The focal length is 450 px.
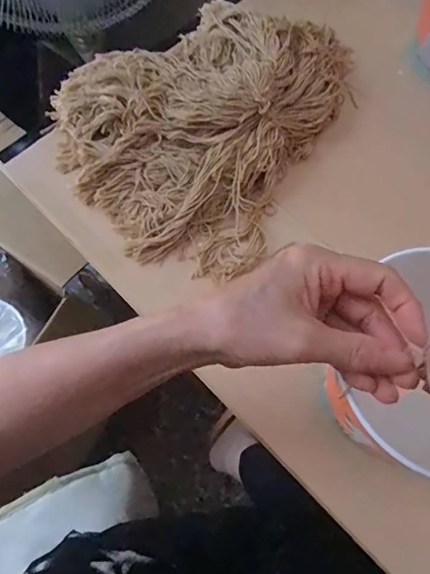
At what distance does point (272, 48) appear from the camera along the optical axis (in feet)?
1.67

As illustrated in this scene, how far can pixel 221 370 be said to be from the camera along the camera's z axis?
0.44 metres

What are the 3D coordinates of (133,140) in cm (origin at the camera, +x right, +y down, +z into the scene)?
(-9.1, -16.4, 50.4)

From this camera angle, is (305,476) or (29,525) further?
(29,525)

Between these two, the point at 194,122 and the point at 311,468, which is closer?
the point at 311,468

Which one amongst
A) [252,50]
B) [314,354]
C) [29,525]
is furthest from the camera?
[29,525]

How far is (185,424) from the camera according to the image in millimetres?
1128

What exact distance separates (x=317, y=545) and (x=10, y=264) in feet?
2.06

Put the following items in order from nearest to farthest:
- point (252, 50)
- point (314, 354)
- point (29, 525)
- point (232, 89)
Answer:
point (314, 354), point (232, 89), point (252, 50), point (29, 525)

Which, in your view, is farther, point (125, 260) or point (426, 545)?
point (125, 260)

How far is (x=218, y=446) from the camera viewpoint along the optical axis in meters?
0.92

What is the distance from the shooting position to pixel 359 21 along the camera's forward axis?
656mm

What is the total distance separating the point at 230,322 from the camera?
0.27 metres

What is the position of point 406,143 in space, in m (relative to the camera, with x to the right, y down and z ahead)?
(0.238, -0.179, 0.556)

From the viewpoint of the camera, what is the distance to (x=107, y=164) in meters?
0.49

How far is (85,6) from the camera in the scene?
720mm

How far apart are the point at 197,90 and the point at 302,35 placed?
152 mm

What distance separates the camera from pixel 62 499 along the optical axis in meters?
0.63

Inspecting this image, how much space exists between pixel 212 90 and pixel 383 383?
1.196ft

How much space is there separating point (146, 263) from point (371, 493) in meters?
0.31

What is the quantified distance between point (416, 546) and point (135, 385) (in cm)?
26.6

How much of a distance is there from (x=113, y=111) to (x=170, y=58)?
104mm

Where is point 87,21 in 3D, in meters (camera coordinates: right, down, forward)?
(-0.214, -0.444, 0.750)
